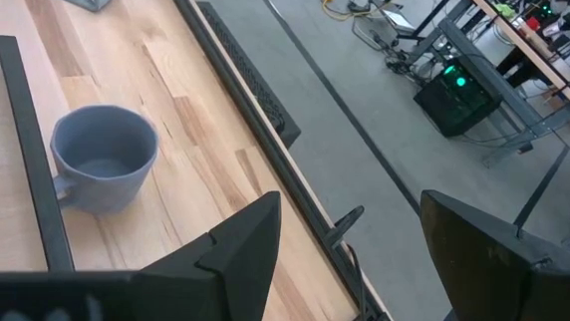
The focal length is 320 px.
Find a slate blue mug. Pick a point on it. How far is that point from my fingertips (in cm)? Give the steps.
Where the fingertips would meet: pixel (351, 201), depth ≈ 10.9 cm
Slate blue mug: pixel (105, 138), depth ≈ 35.0 cm
Forward = object depth - fingertip depth = 35.0 - 10.9 = 24.1 cm
Right of the fingertips ≈ -24.5 cm
Down from the fingertips ≈ -2.7 cm
Total distance = √(forward² + right² + down²) = √(24.1² + (-24.5)² + (-2.7)²) = 34.5 cm
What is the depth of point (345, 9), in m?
3.05
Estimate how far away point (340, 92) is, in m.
2.23
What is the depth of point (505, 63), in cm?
253.8
